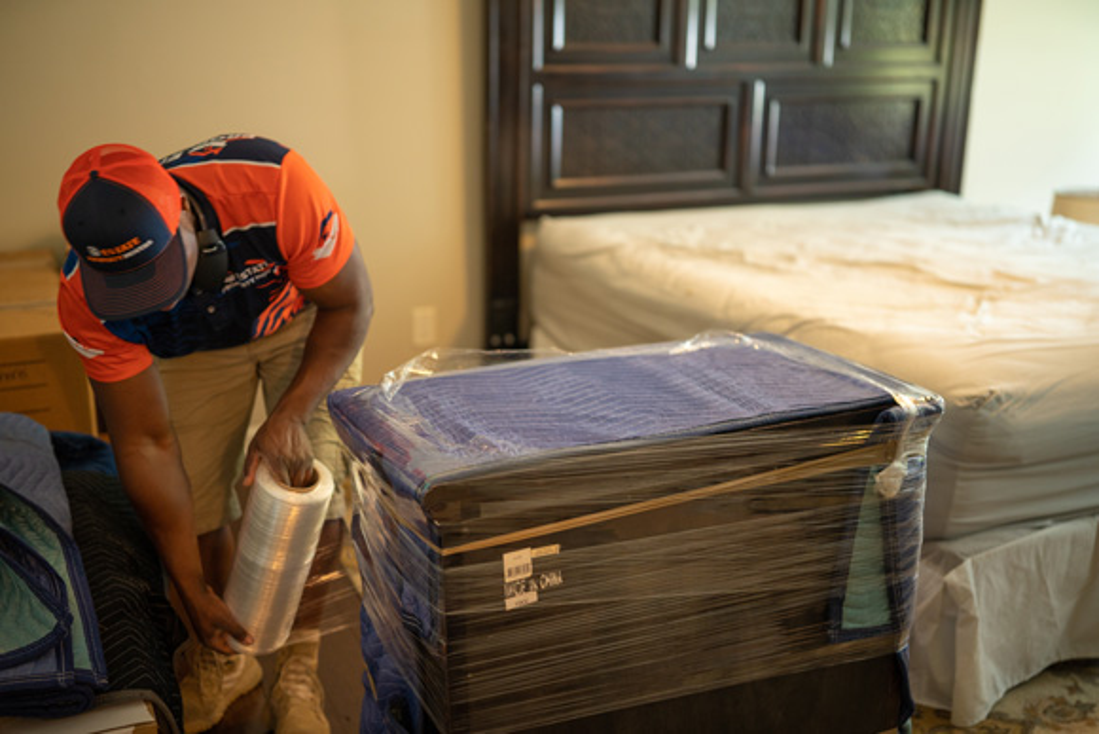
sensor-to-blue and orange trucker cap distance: 2.72 metres.
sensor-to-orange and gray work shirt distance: 3.14 metres.
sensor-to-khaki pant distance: 3.50 metres.
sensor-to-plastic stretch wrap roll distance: 2.80 metres.
